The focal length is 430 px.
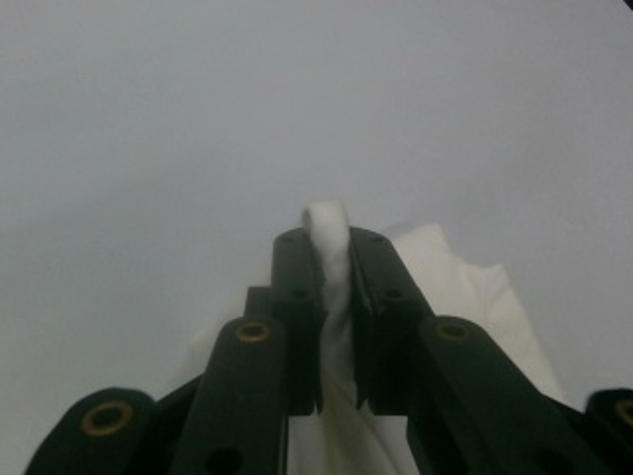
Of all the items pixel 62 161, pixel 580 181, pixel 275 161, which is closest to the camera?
pixel 62 161

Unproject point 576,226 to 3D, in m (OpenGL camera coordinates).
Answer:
(0.173, 0.007, -0.298)

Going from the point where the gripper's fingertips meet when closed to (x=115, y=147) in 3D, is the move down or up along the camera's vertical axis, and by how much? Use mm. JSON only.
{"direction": "up", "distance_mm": 52}

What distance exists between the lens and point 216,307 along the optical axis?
0.636ft

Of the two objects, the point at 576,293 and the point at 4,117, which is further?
the point at 576,293

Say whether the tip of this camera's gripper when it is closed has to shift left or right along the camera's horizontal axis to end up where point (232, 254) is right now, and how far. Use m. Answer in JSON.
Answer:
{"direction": "left", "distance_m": 0.043}

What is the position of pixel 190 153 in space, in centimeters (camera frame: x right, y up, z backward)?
(-6.5, 4.4, -21.8)

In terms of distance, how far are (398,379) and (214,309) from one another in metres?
0.129

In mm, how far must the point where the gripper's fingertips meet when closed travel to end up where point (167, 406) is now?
59

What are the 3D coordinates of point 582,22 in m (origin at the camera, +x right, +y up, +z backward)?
(0.242, 0.196, -0.406)

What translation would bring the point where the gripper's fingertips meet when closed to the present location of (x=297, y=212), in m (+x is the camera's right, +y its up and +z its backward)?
(-0.012, 0.020, -0.113)

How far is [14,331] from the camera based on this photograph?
162 millimetres

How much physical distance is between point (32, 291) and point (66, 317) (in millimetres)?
18

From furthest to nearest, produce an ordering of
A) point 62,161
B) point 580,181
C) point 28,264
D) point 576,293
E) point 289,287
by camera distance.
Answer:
point 580,181, point 576,293, point 62,161, point 28,264, point 289,287

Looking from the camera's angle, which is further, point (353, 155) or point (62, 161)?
point (353, 155)

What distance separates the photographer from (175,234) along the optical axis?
19.9cm

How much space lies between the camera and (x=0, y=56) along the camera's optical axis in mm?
202

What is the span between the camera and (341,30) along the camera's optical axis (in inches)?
11.50

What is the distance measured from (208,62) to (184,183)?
0.081 metres

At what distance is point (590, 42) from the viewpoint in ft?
1.303

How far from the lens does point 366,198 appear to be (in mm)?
246

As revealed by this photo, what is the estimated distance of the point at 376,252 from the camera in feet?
0.320

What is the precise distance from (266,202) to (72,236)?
0.304ft

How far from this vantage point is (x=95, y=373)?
16.7 centimetres

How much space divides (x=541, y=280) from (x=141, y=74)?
0.261m

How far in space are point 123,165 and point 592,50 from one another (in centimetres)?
40.7
